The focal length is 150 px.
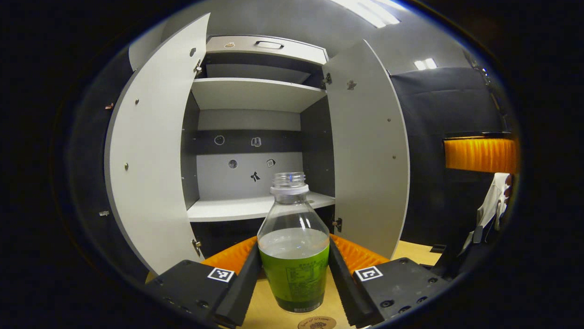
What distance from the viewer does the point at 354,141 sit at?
0.40 metres

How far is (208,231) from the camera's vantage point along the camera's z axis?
1.781 feet

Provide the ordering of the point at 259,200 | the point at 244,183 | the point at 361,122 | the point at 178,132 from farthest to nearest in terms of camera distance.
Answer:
1. the point at 244,183
2. the point at 259,200
3. the point at 361,122
4. the point at 178,132

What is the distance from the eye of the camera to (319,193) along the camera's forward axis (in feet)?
2.00

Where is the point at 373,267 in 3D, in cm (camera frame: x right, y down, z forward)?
(5.1, 7.4, 6.2)

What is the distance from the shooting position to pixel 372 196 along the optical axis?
348mm

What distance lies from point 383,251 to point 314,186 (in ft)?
1.38

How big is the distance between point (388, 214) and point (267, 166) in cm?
53.4

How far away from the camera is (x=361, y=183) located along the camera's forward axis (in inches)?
15.14

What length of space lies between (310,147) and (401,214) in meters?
0.48

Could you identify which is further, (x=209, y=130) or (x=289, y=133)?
(x=289, y=133)

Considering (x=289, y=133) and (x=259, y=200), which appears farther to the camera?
(x=289, y=133)

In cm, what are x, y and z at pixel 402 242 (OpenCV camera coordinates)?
(56.8, 45.4, 50.9)

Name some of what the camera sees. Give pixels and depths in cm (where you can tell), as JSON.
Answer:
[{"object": "bottom shelf", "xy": [238, 211], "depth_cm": 41.0}, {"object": "cabinet", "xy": [257, 93], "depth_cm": 49.5}, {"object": "wood table", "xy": [415, 252]}, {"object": "bottle", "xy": [293, 257], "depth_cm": 8.8}]

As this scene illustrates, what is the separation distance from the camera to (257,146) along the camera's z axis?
0.66m

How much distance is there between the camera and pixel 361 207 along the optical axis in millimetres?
380

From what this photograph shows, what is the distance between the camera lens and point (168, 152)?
230 mm

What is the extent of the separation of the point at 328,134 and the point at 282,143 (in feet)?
0.81
